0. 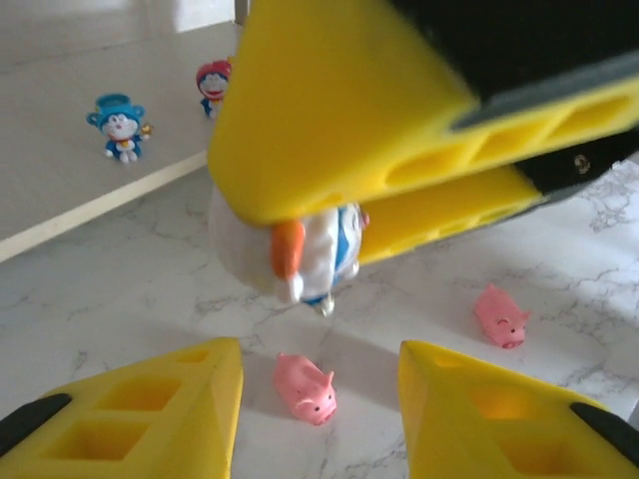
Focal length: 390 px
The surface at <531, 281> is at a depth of 35.6 cm.
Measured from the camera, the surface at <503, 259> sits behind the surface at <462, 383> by 30.0 cm.
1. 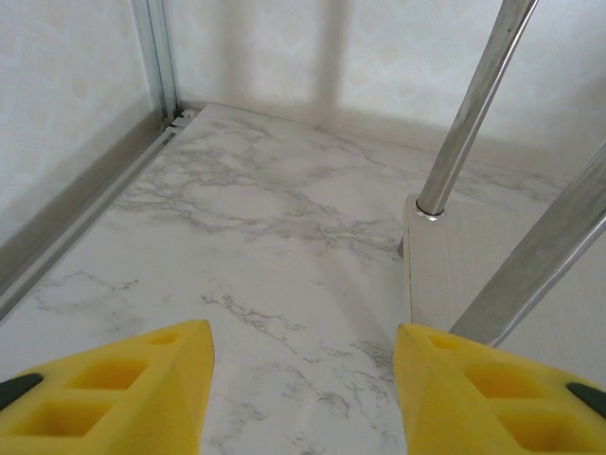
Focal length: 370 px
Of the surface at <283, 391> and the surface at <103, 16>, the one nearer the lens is the surface at <283, 391>.
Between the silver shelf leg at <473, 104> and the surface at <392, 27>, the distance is 22.5 cm.
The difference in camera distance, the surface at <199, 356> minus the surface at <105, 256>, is -27.6 cm.
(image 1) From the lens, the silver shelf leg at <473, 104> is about 27.3 cm away.
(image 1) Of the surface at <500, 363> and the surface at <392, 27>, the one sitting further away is the surface at <392, 27>.
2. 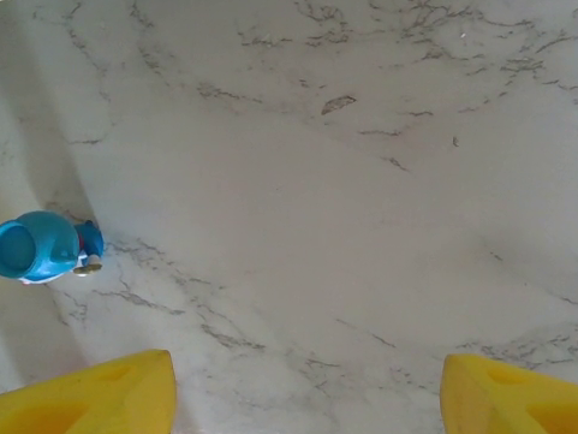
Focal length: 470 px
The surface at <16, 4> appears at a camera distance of 23.2 cm.
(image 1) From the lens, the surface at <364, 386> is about 29.6 cm away.
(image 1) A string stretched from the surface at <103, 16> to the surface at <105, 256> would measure 28.5 cm.
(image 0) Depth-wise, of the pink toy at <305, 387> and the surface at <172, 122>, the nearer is the pink toy at <305, 387>.
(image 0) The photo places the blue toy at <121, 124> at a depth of 27.5 cm.
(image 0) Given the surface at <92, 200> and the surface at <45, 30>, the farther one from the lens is the surface at <45, 30>.
